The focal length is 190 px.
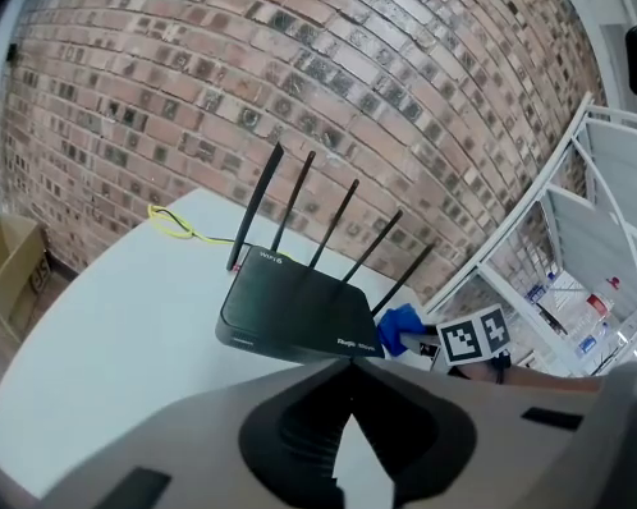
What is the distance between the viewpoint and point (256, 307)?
24.6 centimetres

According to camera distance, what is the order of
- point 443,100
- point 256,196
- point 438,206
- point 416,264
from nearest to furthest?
1. point 256,196
2. point 416,264
3. point 443,100
4. point 438,206

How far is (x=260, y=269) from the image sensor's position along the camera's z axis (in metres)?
0.306

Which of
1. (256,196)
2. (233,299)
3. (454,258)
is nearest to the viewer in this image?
(233,299)

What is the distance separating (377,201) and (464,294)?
729mm

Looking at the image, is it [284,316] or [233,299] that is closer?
[233,299]

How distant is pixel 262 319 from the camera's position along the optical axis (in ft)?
0.776

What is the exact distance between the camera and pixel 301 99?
1.313ft

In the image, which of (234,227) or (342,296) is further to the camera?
(234,227)

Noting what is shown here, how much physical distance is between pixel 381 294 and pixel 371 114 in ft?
1.676

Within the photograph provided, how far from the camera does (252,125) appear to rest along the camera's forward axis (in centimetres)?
42.9

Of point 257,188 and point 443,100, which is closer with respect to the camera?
point 257,188

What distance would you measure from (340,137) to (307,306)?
0.417 m

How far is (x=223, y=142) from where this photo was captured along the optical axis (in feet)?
1.460

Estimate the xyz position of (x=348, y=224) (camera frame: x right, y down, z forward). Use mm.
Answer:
(91, -93, 580)

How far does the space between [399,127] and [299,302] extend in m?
0.499

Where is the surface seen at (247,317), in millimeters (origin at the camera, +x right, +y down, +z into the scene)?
(-88, 76, 227)

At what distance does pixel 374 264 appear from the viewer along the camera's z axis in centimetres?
66.3

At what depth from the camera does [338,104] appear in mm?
407

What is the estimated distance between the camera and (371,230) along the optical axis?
1.949 feet

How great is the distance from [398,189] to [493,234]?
46.1cm

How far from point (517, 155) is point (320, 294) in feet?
2.767

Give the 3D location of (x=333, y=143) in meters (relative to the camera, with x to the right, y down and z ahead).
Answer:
(0.031, -0.285, 0.459)
